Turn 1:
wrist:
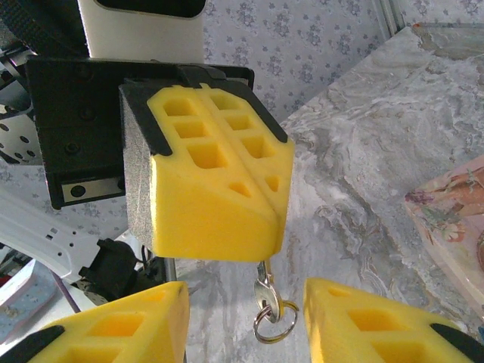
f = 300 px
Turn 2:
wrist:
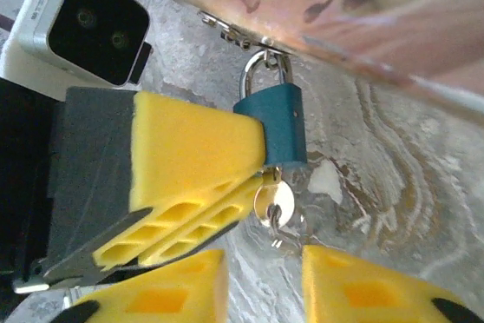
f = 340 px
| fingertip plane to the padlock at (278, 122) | 0.02 metres. |
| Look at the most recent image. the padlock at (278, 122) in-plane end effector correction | Right by 0.00 metres and up by 0.03 metres. |
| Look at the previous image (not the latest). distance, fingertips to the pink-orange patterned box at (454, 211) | 0.23 metres. |
